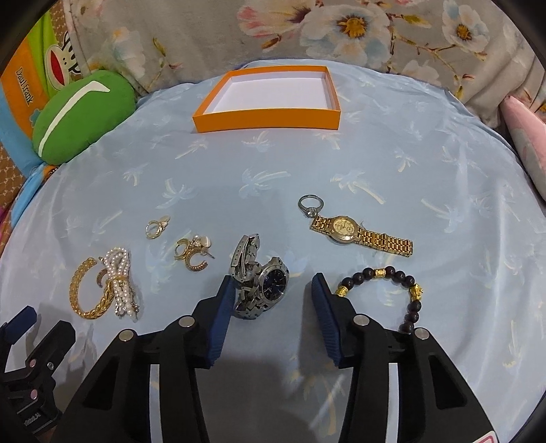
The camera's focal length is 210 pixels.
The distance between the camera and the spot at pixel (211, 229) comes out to 16 cm.
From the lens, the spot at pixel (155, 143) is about 28 cm away.
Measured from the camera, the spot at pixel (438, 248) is 13 cm away.
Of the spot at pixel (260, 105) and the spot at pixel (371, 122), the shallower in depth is the spot at pixel (371, 122).
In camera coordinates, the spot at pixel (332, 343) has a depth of 7 cm.
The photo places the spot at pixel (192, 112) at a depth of 34 cm.
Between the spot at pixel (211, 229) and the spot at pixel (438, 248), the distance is 19 cm.
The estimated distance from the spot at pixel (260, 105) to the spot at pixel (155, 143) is 19 cm.
